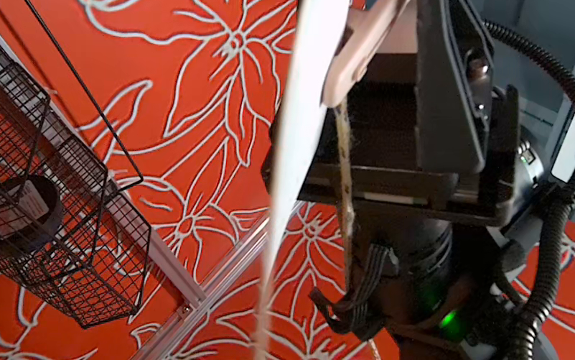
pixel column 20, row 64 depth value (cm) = 43.5
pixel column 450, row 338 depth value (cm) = 24.6
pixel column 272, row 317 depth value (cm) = 91.0
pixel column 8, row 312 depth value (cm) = 60.9
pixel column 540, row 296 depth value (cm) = 23.2
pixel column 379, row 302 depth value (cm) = 25.3
